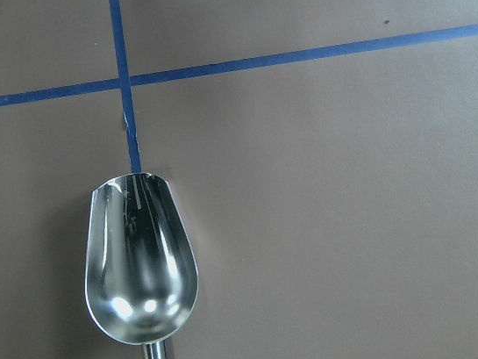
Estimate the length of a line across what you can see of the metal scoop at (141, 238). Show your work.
Actual size ≈ 14.7 cm
Edges: (141, 173), (141, 344)
Size in the image = 344 - 173 = 171 px
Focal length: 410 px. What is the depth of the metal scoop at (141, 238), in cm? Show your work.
Distance = focal length * actual size / size in the image = 410 * 14.7 / 171 = 35.2 cm
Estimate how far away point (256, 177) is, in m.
0.387
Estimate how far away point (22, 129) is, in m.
0.395
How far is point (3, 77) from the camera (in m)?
0.397
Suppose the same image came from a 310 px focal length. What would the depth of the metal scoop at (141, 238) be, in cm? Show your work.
Distance = focal length * actual size / size in the image = 310 * 14.7 / 171 = 26.6 cm
